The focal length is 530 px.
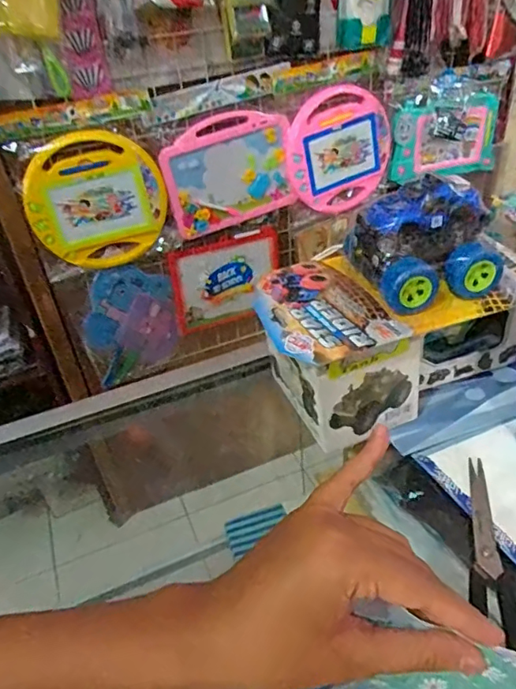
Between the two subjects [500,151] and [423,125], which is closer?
[423,125]

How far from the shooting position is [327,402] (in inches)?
15.11

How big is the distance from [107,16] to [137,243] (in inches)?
17.07

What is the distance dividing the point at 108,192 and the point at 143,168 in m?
0.090

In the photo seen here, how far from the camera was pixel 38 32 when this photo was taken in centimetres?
93.7

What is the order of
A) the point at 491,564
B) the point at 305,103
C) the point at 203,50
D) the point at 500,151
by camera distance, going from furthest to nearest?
the point at 500,151 → the point at 305,103 → the point at 203,50 → the point at 491,564

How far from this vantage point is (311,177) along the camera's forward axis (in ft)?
4.204

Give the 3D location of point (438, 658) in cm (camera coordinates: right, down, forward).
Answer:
(7.3, 12.7, 21.1)

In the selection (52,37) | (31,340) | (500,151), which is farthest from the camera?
(500,151)

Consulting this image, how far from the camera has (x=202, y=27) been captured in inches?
40.73

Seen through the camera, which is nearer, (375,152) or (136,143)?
(136,143)

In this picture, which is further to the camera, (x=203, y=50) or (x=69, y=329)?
(x=69, y=329)

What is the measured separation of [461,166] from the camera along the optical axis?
1.424 m

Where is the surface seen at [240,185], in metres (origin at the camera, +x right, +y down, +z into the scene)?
(-0.041, -0.369, 1.244)

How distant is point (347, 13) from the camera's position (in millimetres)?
1113

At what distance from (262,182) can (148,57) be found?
358 mm

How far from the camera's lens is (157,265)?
126.6 centimetres

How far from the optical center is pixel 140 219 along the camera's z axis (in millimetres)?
1188

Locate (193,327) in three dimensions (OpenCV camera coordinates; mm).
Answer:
(-170, -46, 1411)

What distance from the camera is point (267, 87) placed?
1152 millimetres

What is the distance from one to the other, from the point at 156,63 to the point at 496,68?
82.7 centimetres

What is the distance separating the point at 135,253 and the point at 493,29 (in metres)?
0.964

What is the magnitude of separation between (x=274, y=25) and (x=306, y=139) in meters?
0.244
